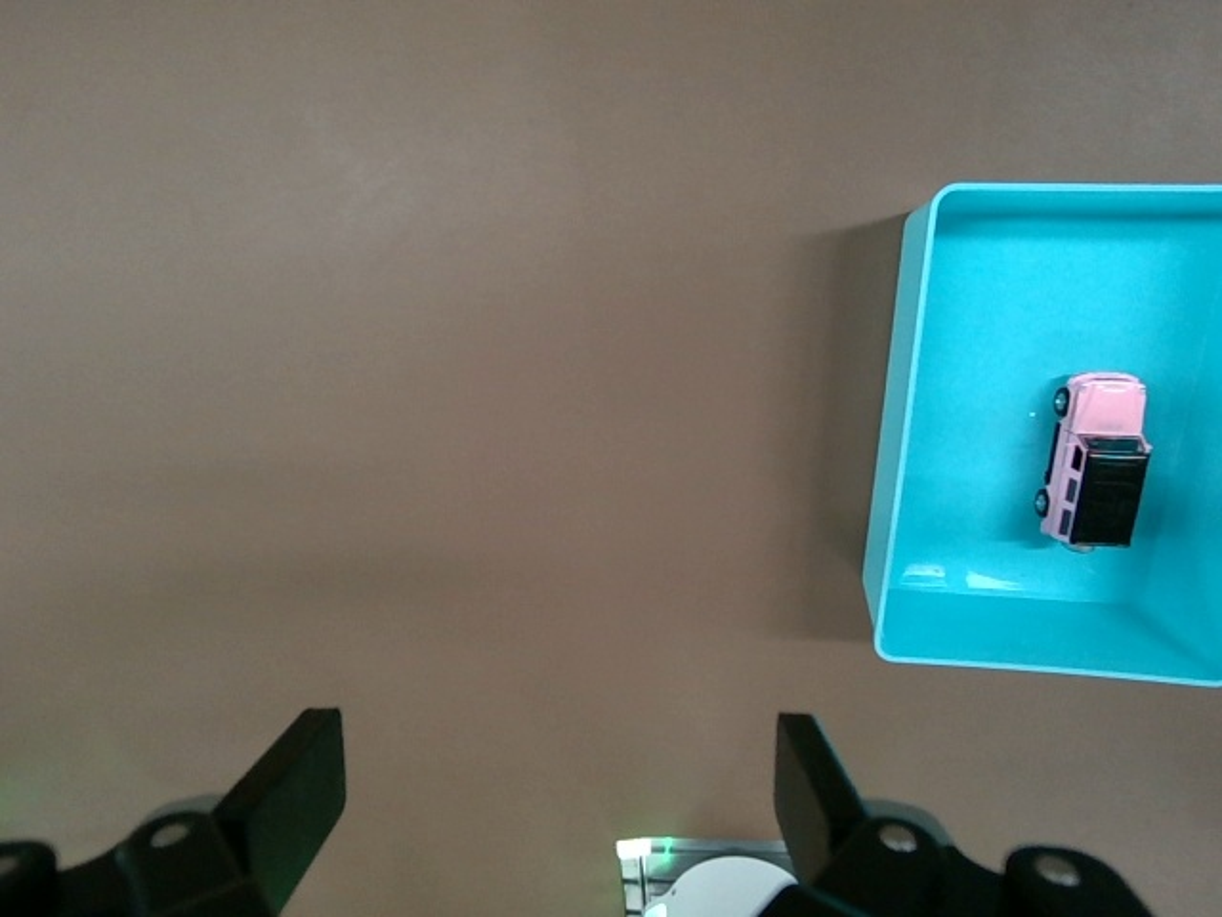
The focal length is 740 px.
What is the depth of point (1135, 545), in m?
0.560
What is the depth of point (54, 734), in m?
0.740
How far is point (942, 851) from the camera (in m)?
0.104
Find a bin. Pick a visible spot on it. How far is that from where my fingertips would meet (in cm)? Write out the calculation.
Where the fingertips would meet: pixel (567, 730), depth ≈ 16.4 cm
Bin: pixel (898, 476), depth ≈ 47.8 cm
Forward = object depth − fingertip depth = 47.8 − 16.4 = 31.4 cm
Right of the fingertips ≈ 19.4 cm
Down from the fingertips ≈ -5.0 cm
Straight-line distance = √(forward² + right² + down²) = √(31.4² + 19.4² + (-5.0)²) = 37.2 cm
